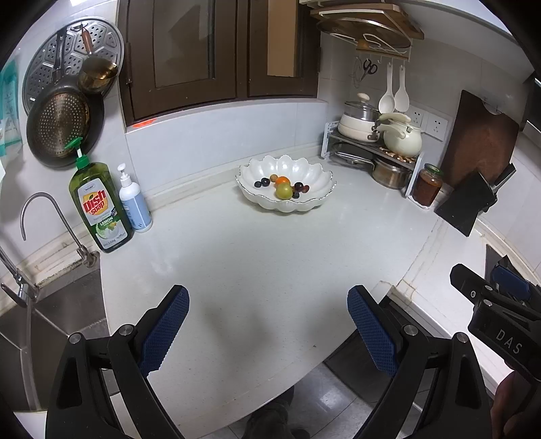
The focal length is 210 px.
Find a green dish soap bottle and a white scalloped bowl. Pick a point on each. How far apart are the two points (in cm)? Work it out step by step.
Green dish soap bottle: at (93, 191), depth ≈ 32.7 cm
White scalloped bowl: at (305, 173), depth ≈ 66.8 cm
Offset in the image plane ≈ 51.4 cm
Depth offset = 66.8 - 32.7 = 34.1 cm
Total distance = √(offset in the image plane² + depth offset²) = √(51.4² + 34.1²) = 61.7 cm
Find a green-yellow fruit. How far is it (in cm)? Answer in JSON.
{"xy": [284, 191], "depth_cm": 55.8}
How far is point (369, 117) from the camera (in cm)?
63.6
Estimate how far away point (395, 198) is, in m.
0.65
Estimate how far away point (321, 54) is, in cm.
63.0
